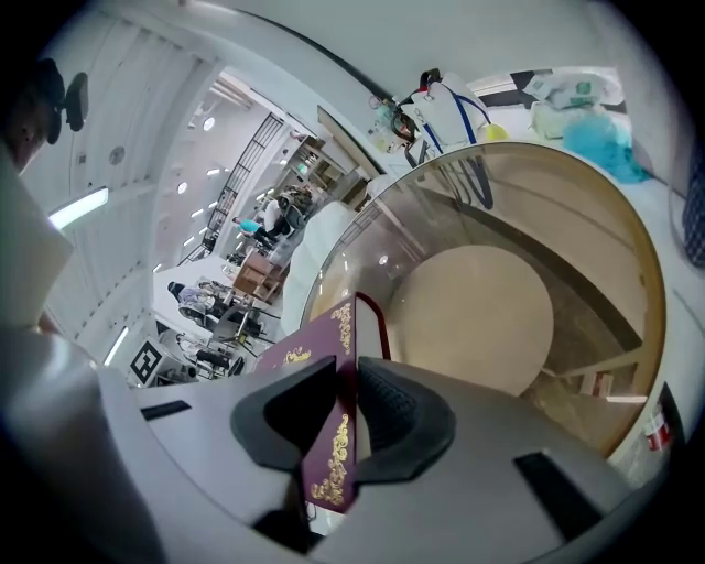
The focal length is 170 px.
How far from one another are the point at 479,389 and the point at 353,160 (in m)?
2.514

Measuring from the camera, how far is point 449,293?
412mm

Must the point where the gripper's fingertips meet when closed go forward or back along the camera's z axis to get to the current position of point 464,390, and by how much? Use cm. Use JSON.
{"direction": "back", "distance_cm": 5.2}

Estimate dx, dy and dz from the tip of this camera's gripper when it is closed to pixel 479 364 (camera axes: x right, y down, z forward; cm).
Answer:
(28.9, 13.9, 17.2)

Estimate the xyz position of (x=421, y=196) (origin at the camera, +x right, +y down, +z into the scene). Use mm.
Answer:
(198, -215, 409)

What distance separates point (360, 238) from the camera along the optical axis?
508 mm

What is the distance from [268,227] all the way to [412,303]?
336.2 cm

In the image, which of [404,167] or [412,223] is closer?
[412,223]

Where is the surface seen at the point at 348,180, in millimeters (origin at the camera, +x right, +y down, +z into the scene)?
(-3, -1389, 2231)

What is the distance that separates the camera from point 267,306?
9.362ft

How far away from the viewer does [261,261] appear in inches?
99.48

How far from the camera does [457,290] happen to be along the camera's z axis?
399 mm

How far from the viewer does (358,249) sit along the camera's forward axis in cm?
51.9

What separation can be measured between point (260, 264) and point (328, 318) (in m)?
2.715

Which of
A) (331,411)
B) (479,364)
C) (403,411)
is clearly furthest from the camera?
(479,364)

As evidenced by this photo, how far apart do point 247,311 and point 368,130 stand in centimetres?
222.2

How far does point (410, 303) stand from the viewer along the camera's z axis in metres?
0.498

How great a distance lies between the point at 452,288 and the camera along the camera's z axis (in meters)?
0.414

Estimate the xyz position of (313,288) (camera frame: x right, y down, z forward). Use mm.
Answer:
(-101, 36, 467)

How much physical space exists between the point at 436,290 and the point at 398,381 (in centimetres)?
44.4

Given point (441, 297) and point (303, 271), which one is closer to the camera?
point (441, 297)

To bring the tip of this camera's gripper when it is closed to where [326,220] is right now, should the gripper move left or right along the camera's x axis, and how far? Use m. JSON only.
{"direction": "left", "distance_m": 0.107}

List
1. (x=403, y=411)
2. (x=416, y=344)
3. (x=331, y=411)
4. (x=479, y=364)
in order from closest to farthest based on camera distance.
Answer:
(x=403, y=411), (x=331, y=411), (x=479, y=364), (x=416, y=344)

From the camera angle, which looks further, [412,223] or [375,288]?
[375,288]

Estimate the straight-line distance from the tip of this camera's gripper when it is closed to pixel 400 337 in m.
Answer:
0.411

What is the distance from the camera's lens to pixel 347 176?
2.303m

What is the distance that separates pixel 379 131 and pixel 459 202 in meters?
0.845
